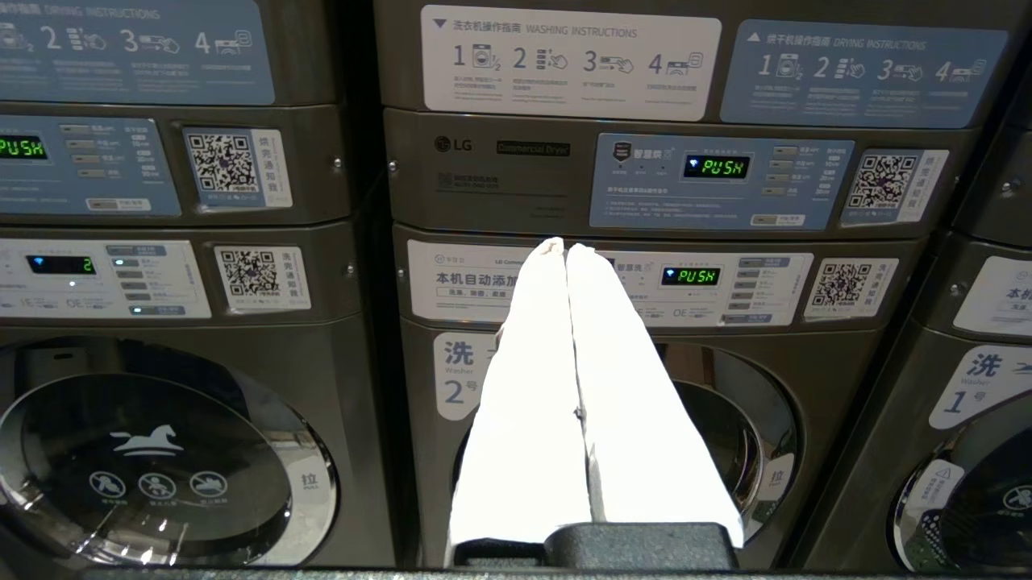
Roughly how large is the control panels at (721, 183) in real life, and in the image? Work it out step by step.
Physical size ~ 28.0 cm
Opposite edges: (594, 180), (840, 187)
Size in the image = sqrt((840 - 594)**2 + (187 - 180)**2) = 246 px
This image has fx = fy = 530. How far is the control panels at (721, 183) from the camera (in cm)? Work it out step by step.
Depth = focal length * physical size / size in the image = 530 * 28.0 / 246 = 60.3 cm
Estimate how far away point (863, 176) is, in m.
0.589
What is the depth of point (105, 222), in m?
0.575
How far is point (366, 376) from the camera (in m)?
0.748
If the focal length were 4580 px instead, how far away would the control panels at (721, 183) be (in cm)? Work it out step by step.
Depth = focal length * physical size / size in the image = 4580 * 28.0 / 246 = 521.3 cm
